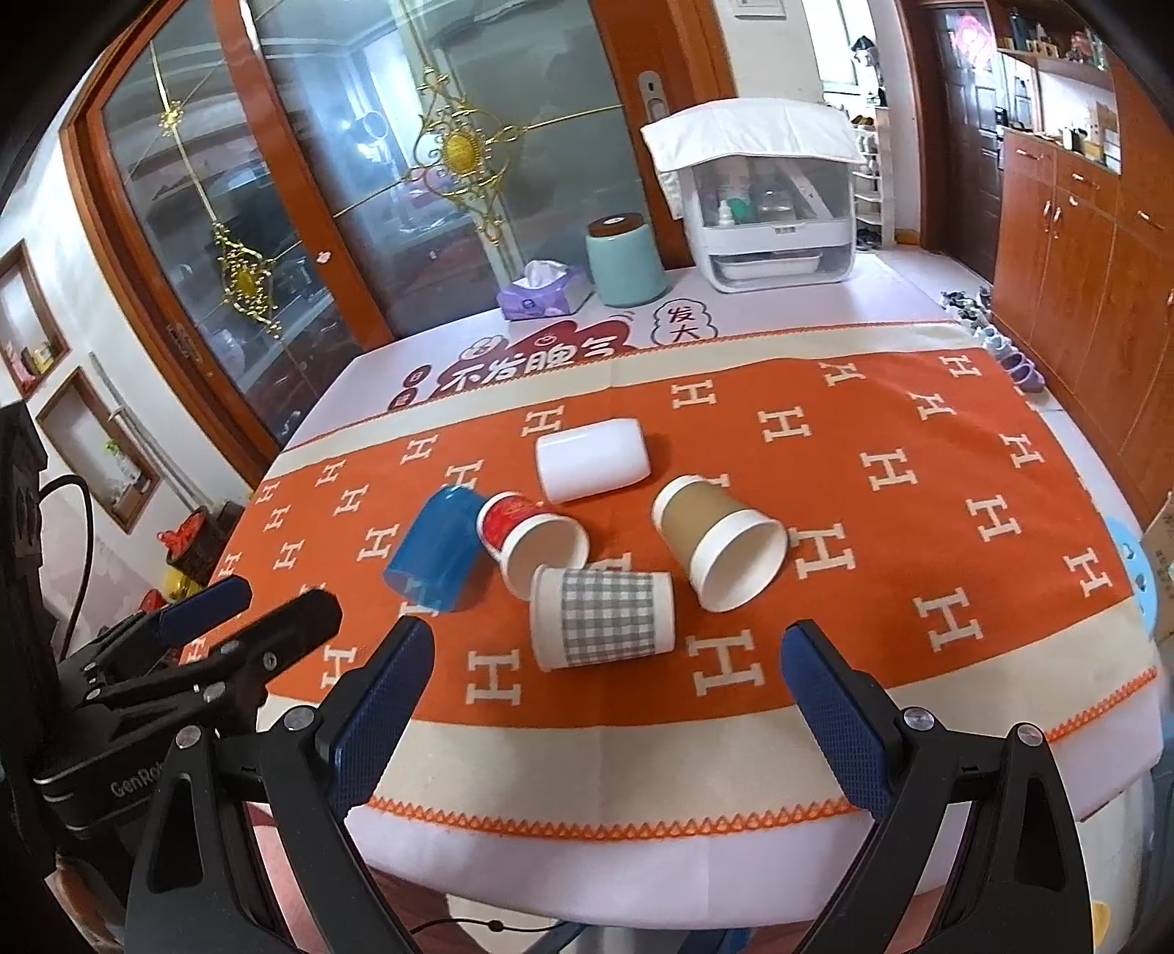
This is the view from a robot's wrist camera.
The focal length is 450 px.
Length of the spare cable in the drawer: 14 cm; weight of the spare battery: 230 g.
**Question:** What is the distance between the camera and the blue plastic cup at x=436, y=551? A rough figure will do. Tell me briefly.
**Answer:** Approximately 0.36 meters.

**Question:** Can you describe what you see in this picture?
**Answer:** Several cups lie on their sides on a cloth-covered table in a home, with black gripper arms in the foreground and a glass-panelled sliding door behind.

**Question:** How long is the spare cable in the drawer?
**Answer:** 14 cm

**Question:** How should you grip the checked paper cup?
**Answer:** Gently, so it isn't crushed

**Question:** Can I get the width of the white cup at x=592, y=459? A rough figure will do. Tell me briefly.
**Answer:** My estimate is 0.06 meters.

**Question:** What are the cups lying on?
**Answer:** They are lying on an orange and cream cloth patterned with the letter H.

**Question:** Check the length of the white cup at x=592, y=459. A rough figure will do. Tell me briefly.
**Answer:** Roughly 0.10 meters.

